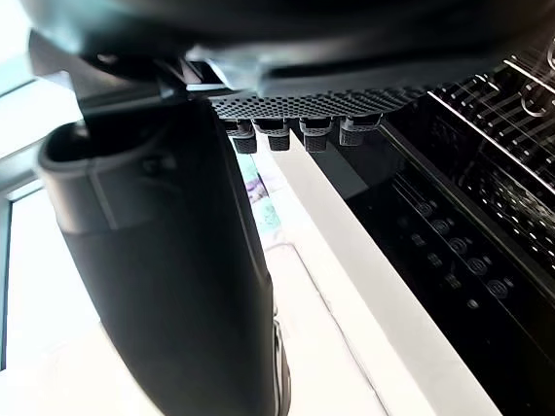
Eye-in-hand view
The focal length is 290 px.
[request] Hey, which is nearer the camera, point (542, 137) or point (247, 258)?
[reply] Point (247, 258)
[request] How far are point (247, 258) and point (542, 137) from each other?
[reply] ~44.0 cm
[request] What is the depth value of point (432, 222)?
[reply] ~31.6 cm
[request] depth of point (237, 176)
[reply] ~6.4 cm
[request] Could you work out the distance between point (432, 222) and point (407, 90)?
[reply] ~29.2 cm
[request] What's the depth of point (407, 90) in this frame?
[reply] ~6.5 cm
[request] How far does point (217, 373) lie from the point of view of this shot?
[reply] ~6.6 cm
